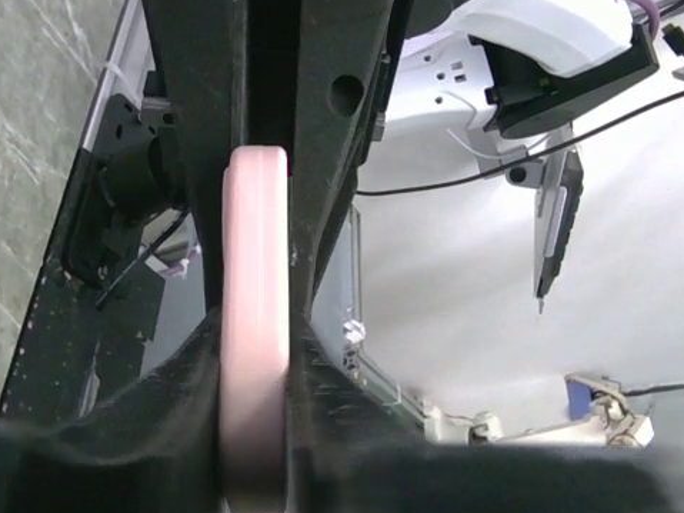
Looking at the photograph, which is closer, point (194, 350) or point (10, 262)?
point (194, 350)

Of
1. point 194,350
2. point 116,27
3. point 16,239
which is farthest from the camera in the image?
point 116,27

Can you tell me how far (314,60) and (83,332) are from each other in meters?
0.399

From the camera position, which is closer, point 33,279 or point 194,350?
point 194,350

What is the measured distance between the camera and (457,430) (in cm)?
109.3

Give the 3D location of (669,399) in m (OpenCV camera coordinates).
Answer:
(1.227, 0.538, 2.432)

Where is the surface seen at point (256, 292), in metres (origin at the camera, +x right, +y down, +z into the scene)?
(-0.016, 0.006, 0.111)

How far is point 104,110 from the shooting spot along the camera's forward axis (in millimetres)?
557

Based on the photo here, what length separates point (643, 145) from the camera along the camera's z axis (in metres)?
1.187

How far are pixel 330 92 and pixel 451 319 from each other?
1.710 m

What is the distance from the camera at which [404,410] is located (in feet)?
3.338

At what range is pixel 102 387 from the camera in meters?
0.467

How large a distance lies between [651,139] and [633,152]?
0.134ft

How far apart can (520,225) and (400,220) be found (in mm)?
271

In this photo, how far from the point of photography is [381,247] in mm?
1444

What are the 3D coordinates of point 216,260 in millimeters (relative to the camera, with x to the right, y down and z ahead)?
(-32, 1, 152)

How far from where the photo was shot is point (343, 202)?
17.6 centimetres

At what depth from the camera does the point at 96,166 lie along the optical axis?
0.520 m

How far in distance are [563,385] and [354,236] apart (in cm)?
157.9

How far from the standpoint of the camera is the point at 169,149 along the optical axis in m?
0.488

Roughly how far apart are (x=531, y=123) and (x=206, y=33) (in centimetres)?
39.5

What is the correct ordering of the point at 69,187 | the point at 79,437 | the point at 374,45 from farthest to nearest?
the point at 69,187 → the point at 374,45 → the point at 79,437
